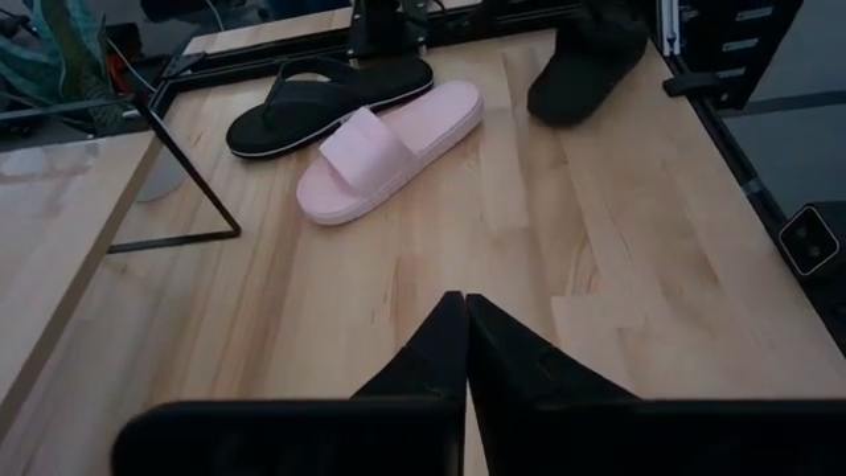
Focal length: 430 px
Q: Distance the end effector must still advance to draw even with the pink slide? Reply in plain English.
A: That'd be 0.36 metres.
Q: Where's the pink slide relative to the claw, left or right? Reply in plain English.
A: Easy: left.
